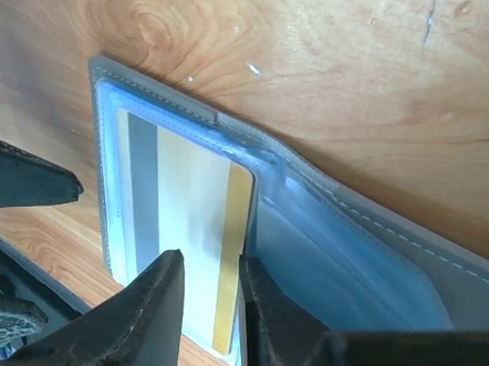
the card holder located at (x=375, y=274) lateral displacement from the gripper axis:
right: 4 cm
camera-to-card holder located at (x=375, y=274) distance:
11 cm
